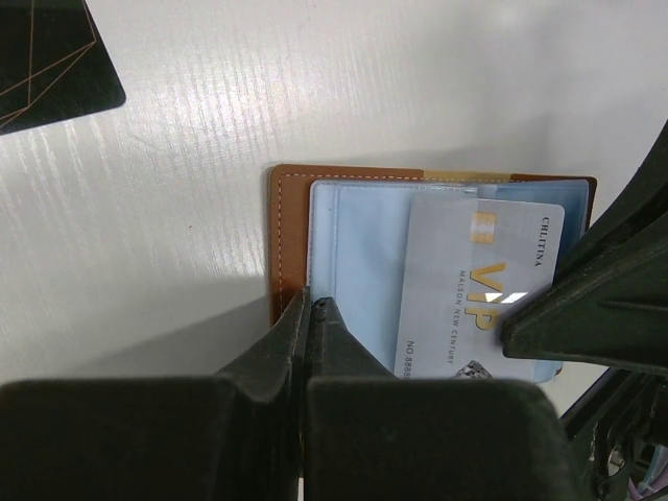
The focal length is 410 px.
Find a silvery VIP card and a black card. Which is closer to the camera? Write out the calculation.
Silvery VIP card: at (481, 256), depth ≈ 14.6 cm
Black card: at (58, 75), depth ≈ 10.4 cm
Comparison: 10.4 < 14.6
Closer to the camera: black card
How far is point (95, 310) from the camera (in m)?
0.115
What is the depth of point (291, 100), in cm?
14.3
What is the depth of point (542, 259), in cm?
14.4
